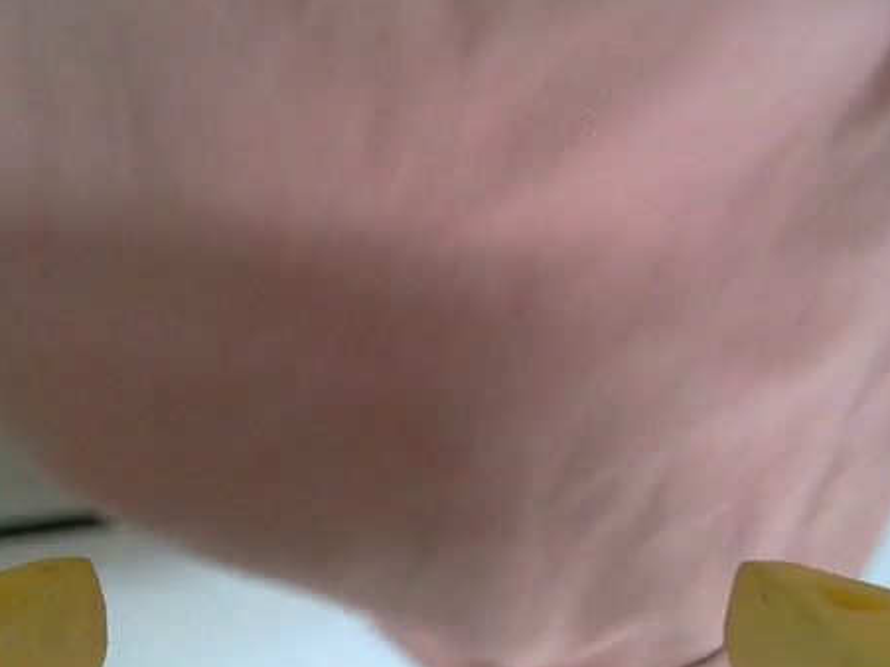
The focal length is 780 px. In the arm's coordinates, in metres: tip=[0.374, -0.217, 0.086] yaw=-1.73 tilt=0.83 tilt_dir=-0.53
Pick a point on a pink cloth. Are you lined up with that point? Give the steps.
Pink cloth: pixel (427, 231)
Where the gripper would land if lowered straight down: (286, 581)
Gap right in the picture ≈ 0.030 m
Gap up in the picture ≈ 0.079 m
Picture right, in the arm's axes = (cos(yaw), sin(yaw)) = (cos(-1.73), sin(-1.73)) = (-0.159, -0.987)
Picture up, in the arm's axes = (-sin(yaw), cos(yaw)) = (0.987, -0.159)
Move = gap right × picture right + gap up × picture up = 0.030 × (-0.159, -0.987) + 0.079 × (0.987, -0.159) = (0.073, -0.042) m
Goal = tip + move = (0.374, -0.217) + (0.073, -0.042) = (0.447, -0.259) m
Length of the move = √(0.073² + (-0.042)²) = 0.084 m
Lined up (within 0.02 m)? 0.084 ≥ 0.02, so no
